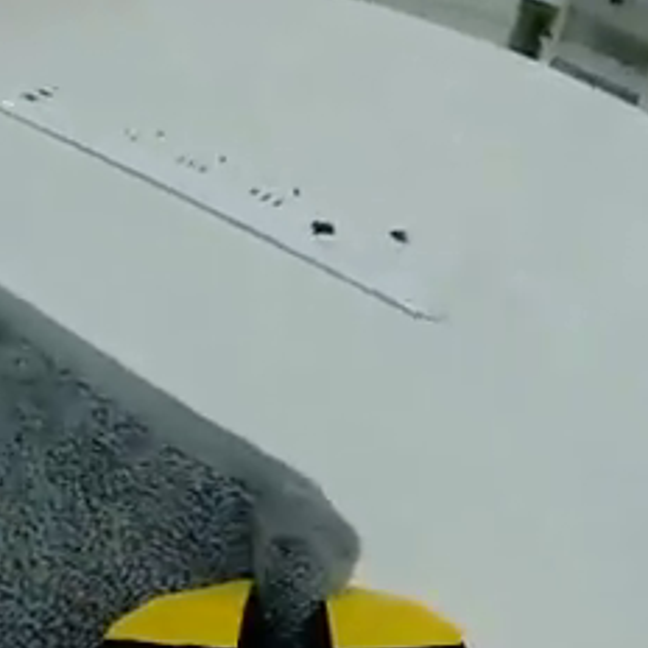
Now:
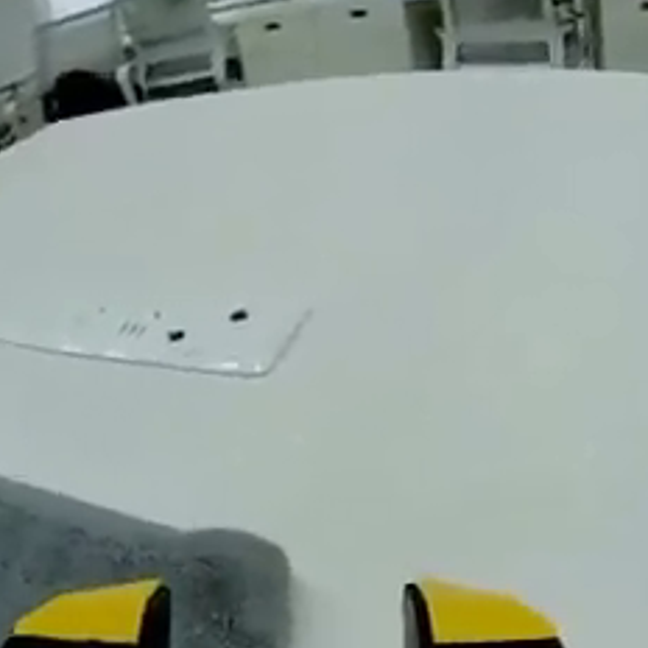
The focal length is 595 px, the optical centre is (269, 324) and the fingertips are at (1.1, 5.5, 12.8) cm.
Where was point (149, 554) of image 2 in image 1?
[239, 492]
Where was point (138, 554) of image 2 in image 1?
[226, 488]
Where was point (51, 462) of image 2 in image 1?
[100, 306]
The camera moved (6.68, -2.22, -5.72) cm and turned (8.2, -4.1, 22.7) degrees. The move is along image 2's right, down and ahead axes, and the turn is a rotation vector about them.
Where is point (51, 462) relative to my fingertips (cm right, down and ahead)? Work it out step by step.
In image 1: (100, 306)
Lens distortion: too large to triangulate
Depth ≈ 24.5 cm
Right of the camera ≈ -9.6 cm
Down from the camera ≈ 6.1 cm
From the fingertips = (right, down, depth) − fingertips = (-9.6, 6.1, 24.5) − (1.1, 5.5, 12.8) = (-10.7, 0.6, 11.7) cm
Between the fingers? no
